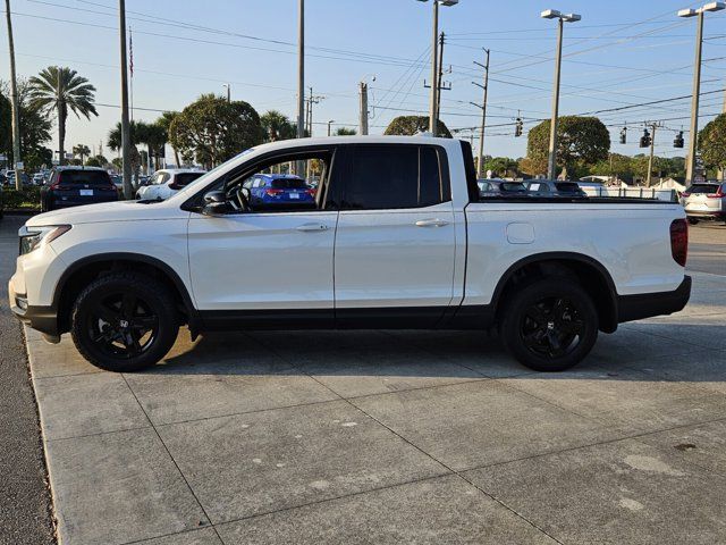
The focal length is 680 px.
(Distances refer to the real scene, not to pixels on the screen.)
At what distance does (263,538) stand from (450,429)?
162 centimetres

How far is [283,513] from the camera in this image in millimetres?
3211

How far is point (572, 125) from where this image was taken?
6328cm

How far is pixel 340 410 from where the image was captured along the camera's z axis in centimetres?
459

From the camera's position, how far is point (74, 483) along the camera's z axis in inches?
138

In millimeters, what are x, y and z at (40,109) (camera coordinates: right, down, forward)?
(-24758, -12488, 51812)

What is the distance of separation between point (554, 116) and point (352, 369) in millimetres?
28741

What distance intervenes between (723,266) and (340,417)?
38.3 feet

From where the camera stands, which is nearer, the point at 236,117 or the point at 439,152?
the point at 439,152

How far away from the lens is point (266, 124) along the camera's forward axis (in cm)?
6650

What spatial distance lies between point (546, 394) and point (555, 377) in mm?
505

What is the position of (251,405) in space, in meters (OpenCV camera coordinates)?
(-0.77, 0.92, 4.66)

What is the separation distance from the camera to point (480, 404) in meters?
4.74

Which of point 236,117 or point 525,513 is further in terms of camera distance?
point 236,117

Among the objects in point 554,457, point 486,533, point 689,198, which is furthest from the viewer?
point 689,198

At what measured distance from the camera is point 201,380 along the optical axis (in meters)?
5.23

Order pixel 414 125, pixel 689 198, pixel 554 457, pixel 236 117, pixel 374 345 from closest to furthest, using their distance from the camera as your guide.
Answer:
pixel 554 457
pixel 374 345
pixel 689 198
pixel 236 117
pixel 414 125

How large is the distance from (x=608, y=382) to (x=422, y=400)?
1.62 m

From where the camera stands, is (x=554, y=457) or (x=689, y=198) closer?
(x=554, y=457)

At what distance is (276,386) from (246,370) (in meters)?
0.51

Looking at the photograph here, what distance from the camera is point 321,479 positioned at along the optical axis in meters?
3.56

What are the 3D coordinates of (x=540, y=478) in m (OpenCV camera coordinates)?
(0.94, 1.09, 3.59)

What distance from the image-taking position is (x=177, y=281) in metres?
5.23
